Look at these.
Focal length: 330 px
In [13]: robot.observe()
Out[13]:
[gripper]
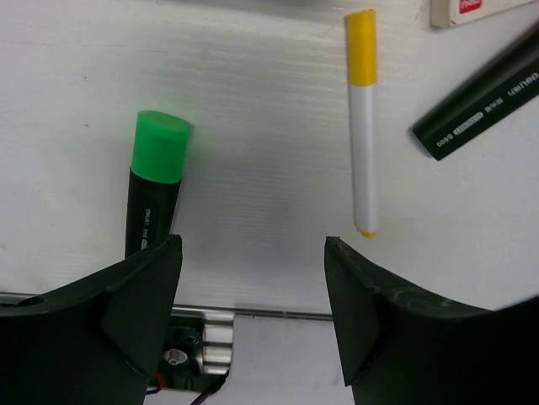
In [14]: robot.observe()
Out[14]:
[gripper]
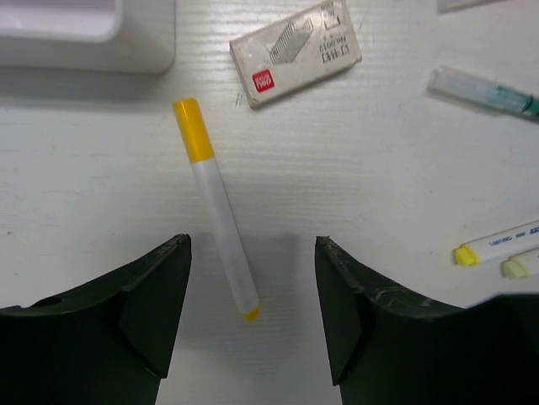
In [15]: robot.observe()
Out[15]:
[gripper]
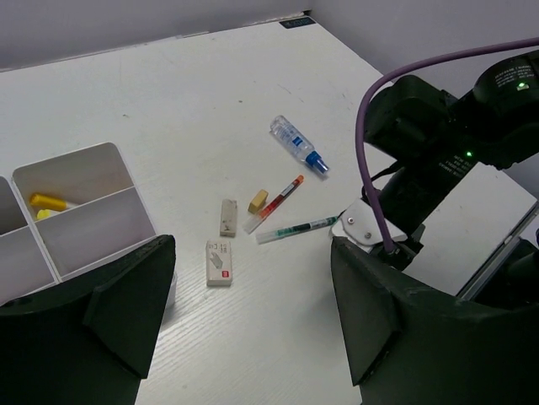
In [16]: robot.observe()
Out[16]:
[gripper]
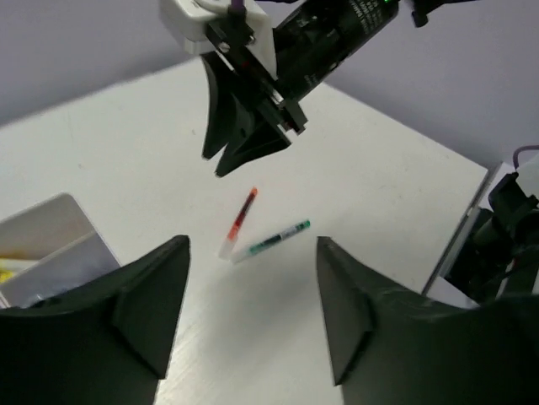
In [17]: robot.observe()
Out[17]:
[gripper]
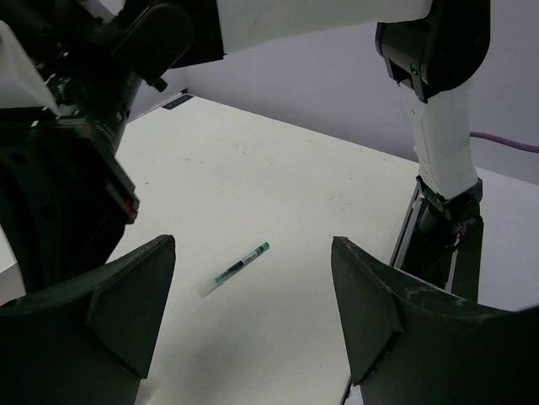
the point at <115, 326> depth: 92 mm.
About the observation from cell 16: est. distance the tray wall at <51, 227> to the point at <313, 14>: 327 mm.
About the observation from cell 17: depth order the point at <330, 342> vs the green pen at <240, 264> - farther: The green pen at <240, 264>.
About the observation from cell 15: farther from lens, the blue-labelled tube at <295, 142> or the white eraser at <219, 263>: The blue-labelled tube.
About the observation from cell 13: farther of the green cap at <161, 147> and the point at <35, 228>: The point at <35, 228>.
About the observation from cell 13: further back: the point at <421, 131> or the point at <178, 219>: The point at <178, 219>.
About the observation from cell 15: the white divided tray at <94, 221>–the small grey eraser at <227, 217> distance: 175 mm.
